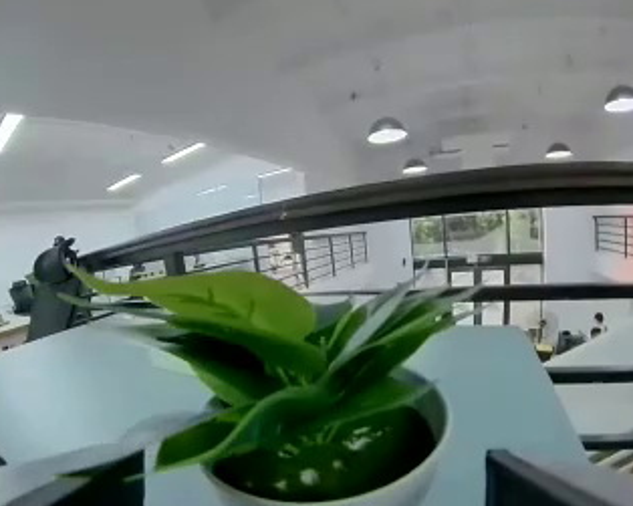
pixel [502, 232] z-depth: 646.4 cm
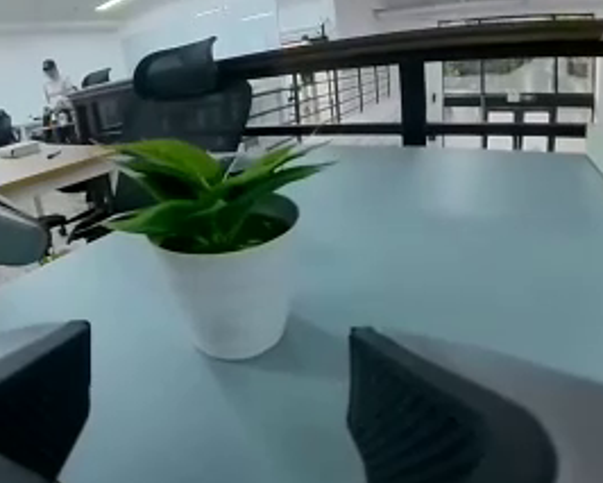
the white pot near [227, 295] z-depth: 20.4 cm
